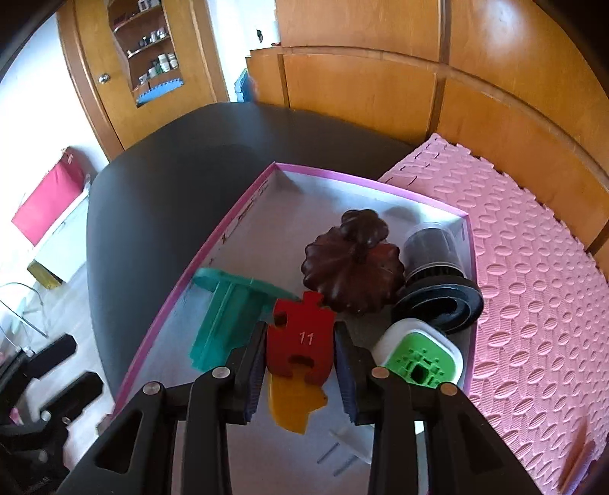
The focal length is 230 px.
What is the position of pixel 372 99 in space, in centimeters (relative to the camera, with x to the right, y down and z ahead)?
(13.9, -32.0, 35.4)

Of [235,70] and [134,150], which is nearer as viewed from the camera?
[134,150]

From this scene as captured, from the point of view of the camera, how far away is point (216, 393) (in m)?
0.07

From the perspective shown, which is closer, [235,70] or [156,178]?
[156,178]

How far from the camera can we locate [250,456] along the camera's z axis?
10.4 cm

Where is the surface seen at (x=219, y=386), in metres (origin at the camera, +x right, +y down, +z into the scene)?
(-0.028, 0.042, 0.071)

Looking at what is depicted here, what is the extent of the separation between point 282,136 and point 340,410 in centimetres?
42.7

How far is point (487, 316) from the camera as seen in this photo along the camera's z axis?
14.2 cm

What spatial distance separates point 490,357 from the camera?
0.408ft

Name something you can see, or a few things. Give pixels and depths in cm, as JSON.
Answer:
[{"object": "pink-rimmed tray", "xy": [213, 243], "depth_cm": 16.5}]

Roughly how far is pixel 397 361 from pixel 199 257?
14.0cm

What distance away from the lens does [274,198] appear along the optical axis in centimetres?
21.4

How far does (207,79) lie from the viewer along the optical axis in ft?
4.04

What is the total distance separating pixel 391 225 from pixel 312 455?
0.601 feet

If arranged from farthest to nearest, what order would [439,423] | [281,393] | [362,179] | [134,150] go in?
[134,150] > [362,179] > [281,393] > [439,423]

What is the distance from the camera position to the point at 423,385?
0.09 meters

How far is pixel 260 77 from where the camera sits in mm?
499

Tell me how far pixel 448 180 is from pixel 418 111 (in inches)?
7.15
